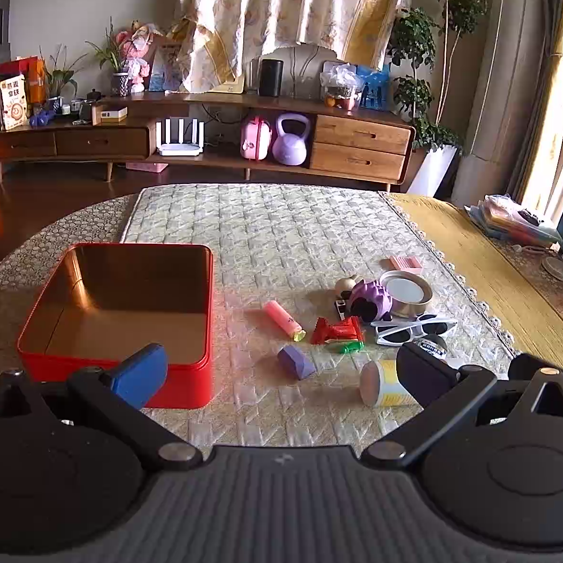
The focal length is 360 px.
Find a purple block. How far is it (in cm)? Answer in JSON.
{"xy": [296, 362], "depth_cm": 34.4}
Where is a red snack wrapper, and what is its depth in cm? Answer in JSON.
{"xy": [336, 330], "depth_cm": 37.8}
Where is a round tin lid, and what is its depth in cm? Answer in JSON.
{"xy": [406, 290], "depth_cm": 45.7}
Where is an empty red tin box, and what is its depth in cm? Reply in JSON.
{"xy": [113, 310], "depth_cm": 38.9}
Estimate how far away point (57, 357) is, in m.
0.25
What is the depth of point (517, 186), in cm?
159.5
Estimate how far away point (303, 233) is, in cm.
58.9
